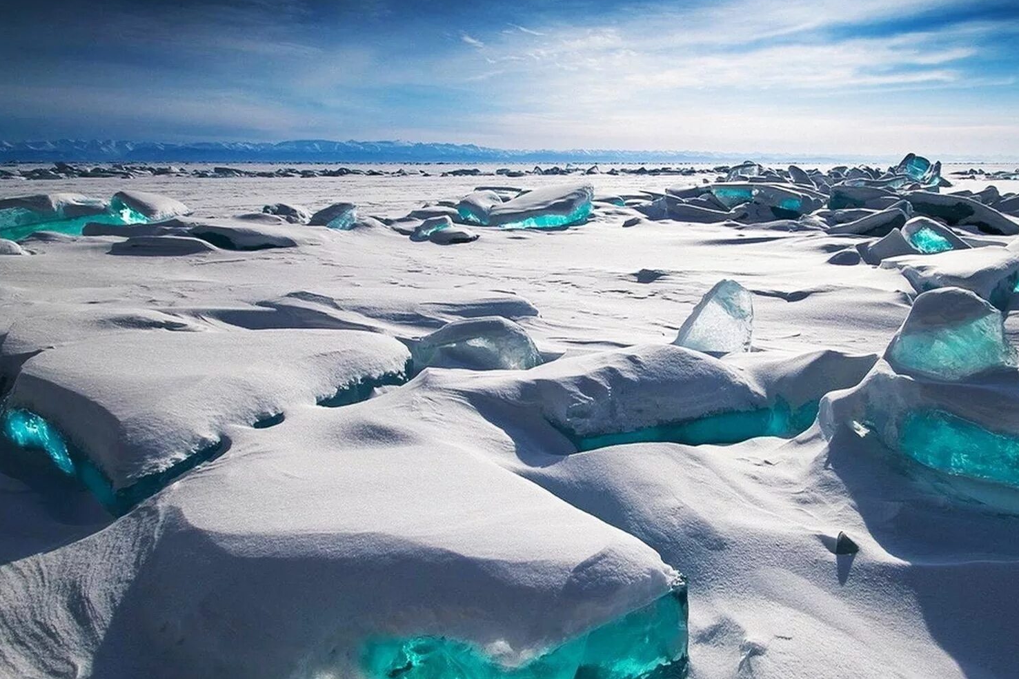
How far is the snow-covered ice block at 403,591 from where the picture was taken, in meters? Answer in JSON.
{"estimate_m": 1.58}
